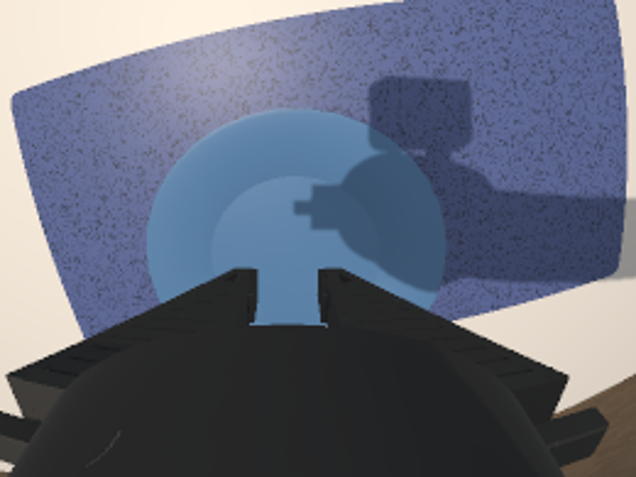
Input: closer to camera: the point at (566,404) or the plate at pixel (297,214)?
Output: the plate at pixel (297,214)
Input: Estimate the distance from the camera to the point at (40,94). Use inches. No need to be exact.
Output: about 9 inches
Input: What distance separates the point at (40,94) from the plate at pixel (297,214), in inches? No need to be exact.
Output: about 8 inches
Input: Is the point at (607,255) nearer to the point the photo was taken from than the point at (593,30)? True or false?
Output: false
